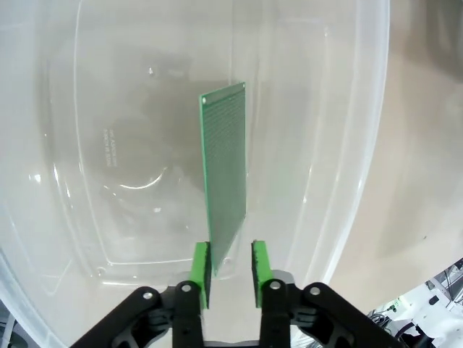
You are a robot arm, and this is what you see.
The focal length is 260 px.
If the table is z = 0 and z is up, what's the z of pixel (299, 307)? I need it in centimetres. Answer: ~13.7 centimetres
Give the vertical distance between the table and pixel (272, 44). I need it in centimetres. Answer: ~0.0 centimetres
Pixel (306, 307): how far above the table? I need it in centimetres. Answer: ~13.9 centimetres
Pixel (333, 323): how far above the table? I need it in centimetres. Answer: ~15.1 centimetres
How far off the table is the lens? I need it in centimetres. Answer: ~19.1 centimetres
